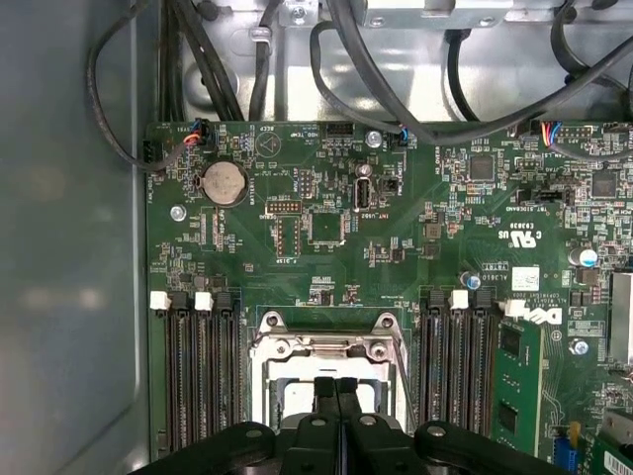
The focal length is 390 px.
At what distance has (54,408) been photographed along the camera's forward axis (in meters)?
0.132

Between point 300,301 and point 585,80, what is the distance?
6.27 inches

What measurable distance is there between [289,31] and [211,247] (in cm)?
11.7

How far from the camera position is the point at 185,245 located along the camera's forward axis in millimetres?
192

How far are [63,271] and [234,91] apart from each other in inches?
4.76

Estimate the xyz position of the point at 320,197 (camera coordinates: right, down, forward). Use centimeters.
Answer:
(0.3, -2.1, 18.9)

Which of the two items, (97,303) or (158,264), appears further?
(158,264)

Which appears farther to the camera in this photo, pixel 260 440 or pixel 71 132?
pixel 71 132

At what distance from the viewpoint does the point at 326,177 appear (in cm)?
18.9

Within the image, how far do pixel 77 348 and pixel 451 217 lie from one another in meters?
0.168

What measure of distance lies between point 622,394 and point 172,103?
0.874 feet

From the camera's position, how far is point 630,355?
7.05 inches

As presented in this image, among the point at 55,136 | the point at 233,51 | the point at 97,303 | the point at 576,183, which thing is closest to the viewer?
the point at 55,136

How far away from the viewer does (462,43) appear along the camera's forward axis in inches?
7.70

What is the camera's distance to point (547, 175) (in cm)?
18.5

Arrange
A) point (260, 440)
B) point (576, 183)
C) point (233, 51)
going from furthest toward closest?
1. point (233, 51)
2. point (576, 183)
3. point (260, 440)

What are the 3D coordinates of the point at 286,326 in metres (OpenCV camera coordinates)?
(-0.014, 0.041, 0.192)

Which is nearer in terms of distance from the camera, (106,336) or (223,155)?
(106,336)

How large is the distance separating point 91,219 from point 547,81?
0.727 ft

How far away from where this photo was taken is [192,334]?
191 mm

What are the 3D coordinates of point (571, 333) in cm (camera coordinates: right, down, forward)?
(12.4, 4.5, 18.8)

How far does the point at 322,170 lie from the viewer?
18.9 cm

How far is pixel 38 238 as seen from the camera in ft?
0.408
